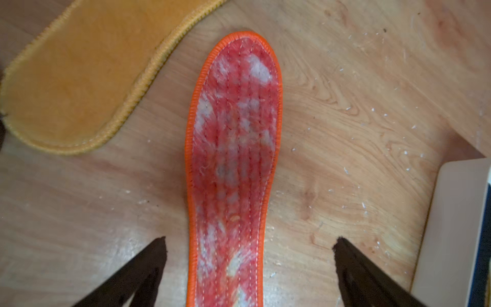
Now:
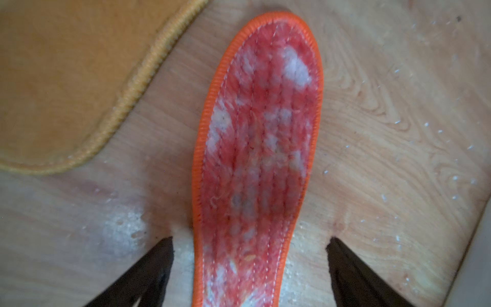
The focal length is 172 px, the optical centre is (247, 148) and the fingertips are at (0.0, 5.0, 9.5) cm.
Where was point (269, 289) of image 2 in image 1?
[253, 247]
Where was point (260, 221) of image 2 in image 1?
[241, 187]
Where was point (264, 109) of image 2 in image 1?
[238, 100]
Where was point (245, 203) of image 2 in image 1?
[228, 172]
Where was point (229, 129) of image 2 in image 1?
[212, 115]
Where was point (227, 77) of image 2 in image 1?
[208, 78]
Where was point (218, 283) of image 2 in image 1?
[209, 240]
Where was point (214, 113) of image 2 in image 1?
[199, 103]
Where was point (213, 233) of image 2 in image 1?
[203, 197]
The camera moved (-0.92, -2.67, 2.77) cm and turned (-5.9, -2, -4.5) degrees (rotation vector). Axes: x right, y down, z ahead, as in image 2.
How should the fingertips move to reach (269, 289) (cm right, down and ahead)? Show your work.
In image 1: (253, 247)
Lens distortion: small
With the camera's turn undone = (253, 247) rotated by (5.9, 2, 4.5) degrees = (252, 225)
Parallax in y = 225 - 289 = -64 px
Pixels from centre = 225 - 148 = 77 px
Depth = (focal length × move down - pixels from centre × move ahead) / parallax = (172 × (-2.67) - 77 × 2.77) / (-64) = (-459.24 - 213.29) / (-64) = -672.53 / (-64) = 10.5 cm
Right of the camera ≈ 1.3 cm
Down from the camera ≈ 8.1 cm
From the fingertips = (right, down, depth) - fingertips = (1.3, 8.1, 10.5) - (0.0, 5.0, 9.5) = (1.3, 3.1, 1.0) cm
Would the fingertips close on that exact spot? no
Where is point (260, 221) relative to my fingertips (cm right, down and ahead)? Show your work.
In image 1: (241, 187)
Lens distortion: small
With the camera's turn undone = (241, 187) rotated by (5.9, 2, 4.5) degrees = (245, 168)
Parallax in y = 168 - 221 = -53 px
Pixels from centre = 168 - 148 = 20 px
Depth = (focal length × move down - pixels from centre × move ahead) / parallax = (172 × (-2.67) - 20 × 2.77) / (-53) = (-459.24 - 55.4) / (-53) = -514.64 / (-53) = 9.7 cm
Right of the camera ≈ 0.7 cm
Down from the camera ≈ 3.8 cm
From the fingertips = (right, down, depth) - fingertips = (0.7, 3.8, 9.7) - (0.0, 5.0, 9.5) = (0.7, -1.2, 0.2) cm
Would the fingertips close on that exact spot? maybe
